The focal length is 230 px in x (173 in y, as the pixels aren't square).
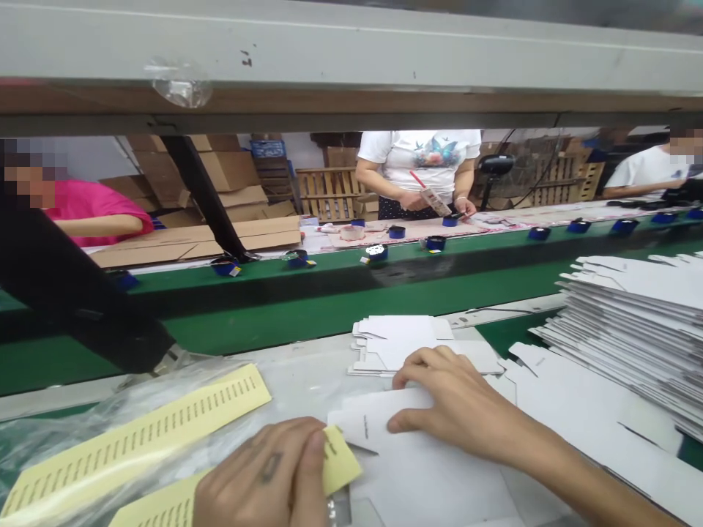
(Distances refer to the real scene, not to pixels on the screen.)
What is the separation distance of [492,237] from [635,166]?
140.6 cm

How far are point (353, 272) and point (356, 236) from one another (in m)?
0.244

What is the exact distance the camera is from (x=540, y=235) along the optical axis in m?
0.746

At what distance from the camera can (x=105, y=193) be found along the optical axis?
0.994 meters

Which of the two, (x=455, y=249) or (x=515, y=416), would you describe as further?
(x=455, y=249)

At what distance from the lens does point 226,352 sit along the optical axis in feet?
1.283

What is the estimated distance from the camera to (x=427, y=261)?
25.58 inches

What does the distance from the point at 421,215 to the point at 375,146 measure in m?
0.398

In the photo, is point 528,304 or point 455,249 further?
point 455,249

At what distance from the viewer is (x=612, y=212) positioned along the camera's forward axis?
0.995 meters

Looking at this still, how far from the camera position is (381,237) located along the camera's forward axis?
81.9 centimetres

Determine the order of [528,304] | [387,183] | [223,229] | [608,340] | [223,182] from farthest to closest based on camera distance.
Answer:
[223,182], [387,183], [223,229], [528,304], [608,340]

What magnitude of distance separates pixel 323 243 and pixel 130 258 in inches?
23.81

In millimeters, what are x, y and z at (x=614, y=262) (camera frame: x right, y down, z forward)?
(381, -2, 304)

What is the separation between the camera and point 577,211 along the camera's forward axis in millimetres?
1000

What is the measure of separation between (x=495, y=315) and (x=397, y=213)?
29.53 inches

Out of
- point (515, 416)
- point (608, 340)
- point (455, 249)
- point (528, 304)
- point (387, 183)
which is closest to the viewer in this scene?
point (515, 416)

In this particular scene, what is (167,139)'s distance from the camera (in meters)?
0.498

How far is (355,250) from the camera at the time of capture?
0.729 meters

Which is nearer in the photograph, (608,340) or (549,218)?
(608,340)

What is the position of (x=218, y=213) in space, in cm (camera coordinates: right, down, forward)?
(-33.3, -16.8, 61.0)

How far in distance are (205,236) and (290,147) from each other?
9.659 feet

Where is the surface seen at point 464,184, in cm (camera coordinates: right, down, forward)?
(50.4, -46.8, 99.3)
